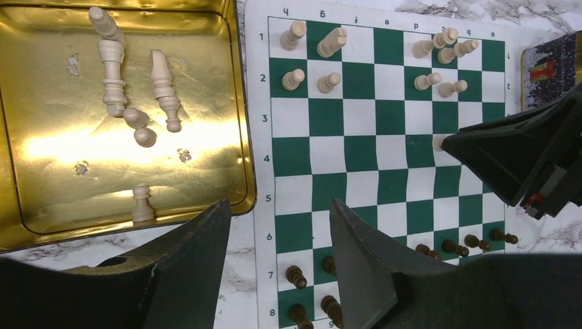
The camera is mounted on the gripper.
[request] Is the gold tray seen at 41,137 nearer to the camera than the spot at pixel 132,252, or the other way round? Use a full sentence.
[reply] Between the spot at pixel 132,252 and the gold tray seen at 41,137, the one that comes first in depth is the spot at pixel 132,252.
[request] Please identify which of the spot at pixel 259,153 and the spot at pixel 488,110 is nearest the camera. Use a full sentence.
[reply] From the camera's viewpoint, the closer of the spot at pixel 259,153 and the spot at pixel 488,110 is the spot at pixel 259,153.
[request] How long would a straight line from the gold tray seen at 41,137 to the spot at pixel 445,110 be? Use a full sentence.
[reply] As the crow flies, the gold tray seen at 41,137 to the spot at pixel 445,110 is 383 millimetres.
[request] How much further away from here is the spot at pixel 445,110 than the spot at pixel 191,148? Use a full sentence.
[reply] In this image, the spot at pixel 445,110 is behind the spot at pixel 191,148 by roughly 83 millimetres.
